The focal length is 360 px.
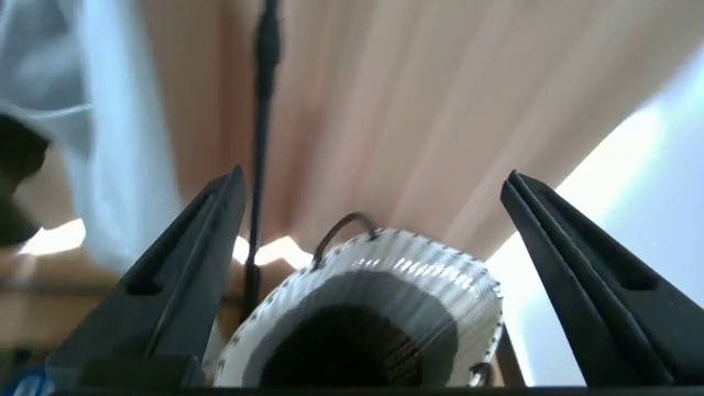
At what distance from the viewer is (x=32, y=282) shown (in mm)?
850

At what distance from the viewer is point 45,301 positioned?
2.751 feet

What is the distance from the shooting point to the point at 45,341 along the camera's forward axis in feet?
2.621

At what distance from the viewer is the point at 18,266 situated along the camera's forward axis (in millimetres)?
857

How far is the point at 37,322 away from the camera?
811mm

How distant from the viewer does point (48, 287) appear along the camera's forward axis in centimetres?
85.6
